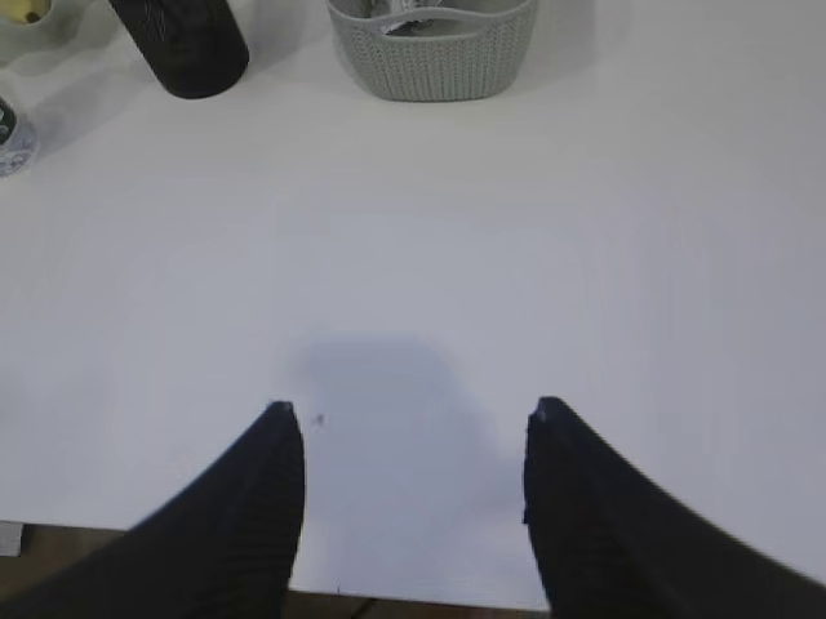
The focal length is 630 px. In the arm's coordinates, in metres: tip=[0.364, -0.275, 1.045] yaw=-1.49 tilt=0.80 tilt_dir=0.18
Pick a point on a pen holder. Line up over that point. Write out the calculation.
Pen holder: at (182, 44)
Going straight down, the gripper lands at: (451, 492)
Error right in the image: about -0.189 m
Error up in the image: about 0.325 m
Image right, in the arm's axes = (cos(yaw), sin(yaw)) = (cos(-1.49), sin(-1.49)) = (0.081, -0.997)
Image up, in the arm's axes = (-sin(yaw), cos(yaw)) = (0.997, 0.081)
Move = error right * image right + error up * image up = -0.189 * (0.081, -0.997) + 0.325 * (0.997, 0.081) = (0.309, 0.215) m
New position = tip + move = (0.364, -0.275) + (0.309, 0.215) = (0.673, -0.060) m
Length of the move = sqrt(0.309^2 + 0.215^2) = 0.376 m
Lined up before moving (within 0.02 m)? 0.376 >= 0.02, so no
